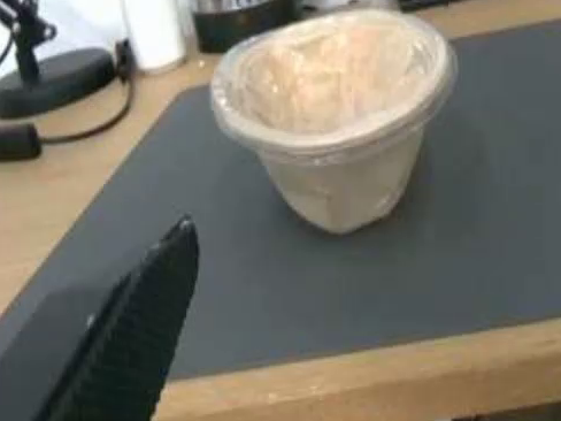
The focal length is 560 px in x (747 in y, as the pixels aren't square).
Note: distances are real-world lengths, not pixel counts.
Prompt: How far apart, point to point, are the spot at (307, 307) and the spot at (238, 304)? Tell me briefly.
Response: They're about 4.3 centimeters apart.

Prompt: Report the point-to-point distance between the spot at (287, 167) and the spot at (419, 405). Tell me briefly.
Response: They're about 11.2 centimeters apart.

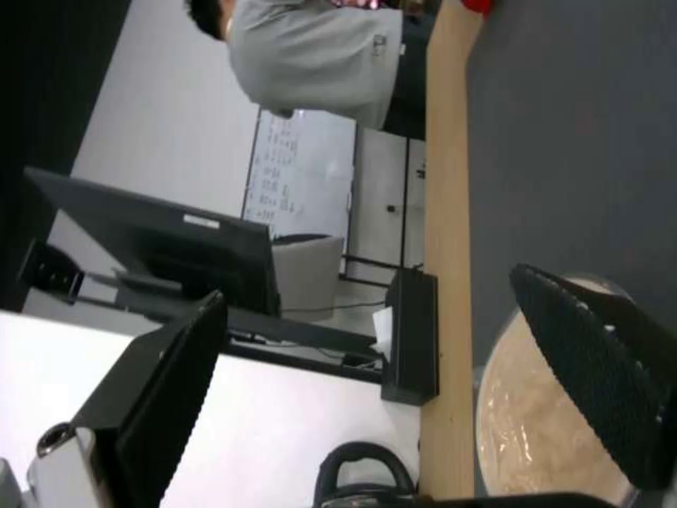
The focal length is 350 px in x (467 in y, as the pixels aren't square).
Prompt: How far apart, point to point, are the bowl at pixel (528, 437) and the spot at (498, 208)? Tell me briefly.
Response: They're about 28.2 centimeters apart.

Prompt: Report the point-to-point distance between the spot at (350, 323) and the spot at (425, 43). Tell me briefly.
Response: They're about 201.7 centimeters apart.

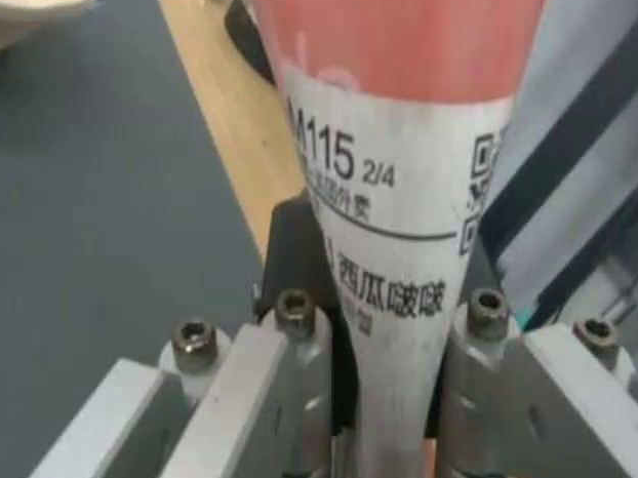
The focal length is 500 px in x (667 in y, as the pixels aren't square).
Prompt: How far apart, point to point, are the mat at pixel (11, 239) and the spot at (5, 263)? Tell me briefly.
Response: They're about 1.5 centimeters apart.

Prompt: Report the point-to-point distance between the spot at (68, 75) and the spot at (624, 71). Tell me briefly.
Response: They're about 62.8 centimeters apart.

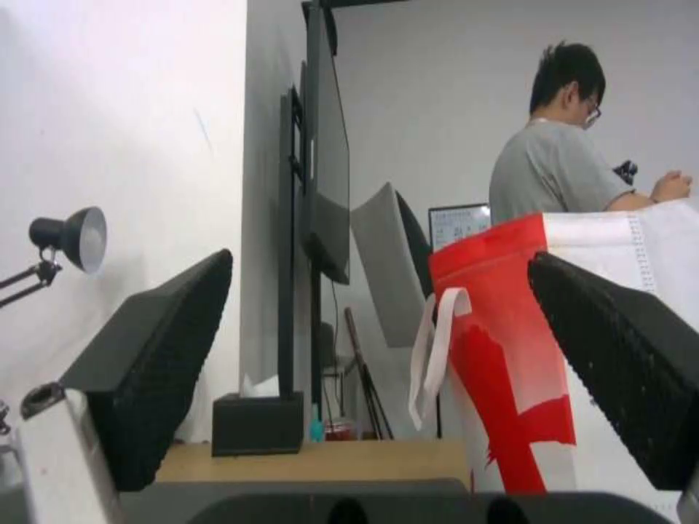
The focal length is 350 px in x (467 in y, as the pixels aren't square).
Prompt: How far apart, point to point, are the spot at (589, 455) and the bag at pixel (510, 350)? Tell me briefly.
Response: They're about 8.3 centimeters apart.

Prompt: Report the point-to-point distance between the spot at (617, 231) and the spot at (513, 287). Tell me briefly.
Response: They're about 9.7 centimeters apart.

